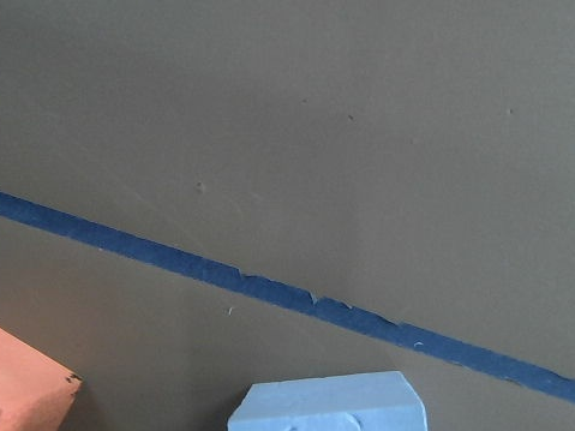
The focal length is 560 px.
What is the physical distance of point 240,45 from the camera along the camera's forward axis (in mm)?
241

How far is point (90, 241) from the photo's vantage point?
0.237 metres

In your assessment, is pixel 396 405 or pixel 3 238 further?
pixel 3 238

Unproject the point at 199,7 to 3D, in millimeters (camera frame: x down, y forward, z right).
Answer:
(-90, 244, -38)

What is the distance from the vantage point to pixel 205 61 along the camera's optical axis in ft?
0.792

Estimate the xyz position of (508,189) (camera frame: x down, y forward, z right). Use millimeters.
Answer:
(-11, 230, 92)

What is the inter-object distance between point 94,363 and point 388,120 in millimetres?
158

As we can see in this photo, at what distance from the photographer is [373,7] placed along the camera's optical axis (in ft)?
0.787

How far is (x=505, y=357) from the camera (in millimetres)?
223

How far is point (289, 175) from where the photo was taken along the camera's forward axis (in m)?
0.235

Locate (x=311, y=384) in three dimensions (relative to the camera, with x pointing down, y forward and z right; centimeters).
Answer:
(6.6, 21.6, 0.9)

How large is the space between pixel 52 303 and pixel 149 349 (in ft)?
0.147

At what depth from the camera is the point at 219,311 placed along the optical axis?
231 millimetres

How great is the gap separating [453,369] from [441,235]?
54 mm

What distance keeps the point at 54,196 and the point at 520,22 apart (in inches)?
8.30

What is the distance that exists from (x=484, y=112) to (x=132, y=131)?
0.488 feet

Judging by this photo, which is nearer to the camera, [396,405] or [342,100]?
[396,405]

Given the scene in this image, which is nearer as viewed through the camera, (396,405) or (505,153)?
(396,405)

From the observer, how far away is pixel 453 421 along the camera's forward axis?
222 mm

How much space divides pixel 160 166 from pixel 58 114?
0.162ft

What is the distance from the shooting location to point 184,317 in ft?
0.760
